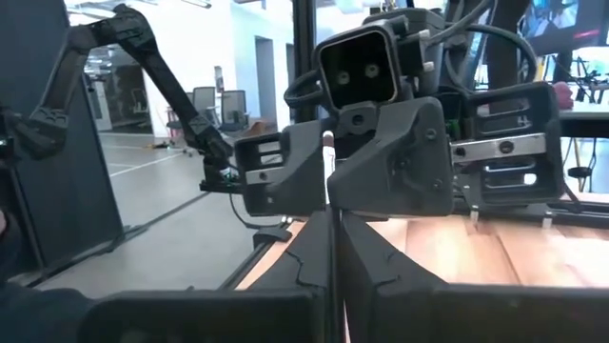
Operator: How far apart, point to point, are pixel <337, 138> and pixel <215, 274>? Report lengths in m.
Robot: 1.79
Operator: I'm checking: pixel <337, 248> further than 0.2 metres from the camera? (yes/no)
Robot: no
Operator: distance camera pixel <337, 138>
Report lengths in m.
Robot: 0.19
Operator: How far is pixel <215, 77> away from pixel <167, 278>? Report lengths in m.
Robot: 3.99
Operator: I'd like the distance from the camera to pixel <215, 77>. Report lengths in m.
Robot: 5.05
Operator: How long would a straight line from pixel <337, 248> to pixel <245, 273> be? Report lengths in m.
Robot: 0.35
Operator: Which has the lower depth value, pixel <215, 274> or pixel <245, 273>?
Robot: pixel <245, 273>
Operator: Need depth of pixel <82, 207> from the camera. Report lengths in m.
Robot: 2.01
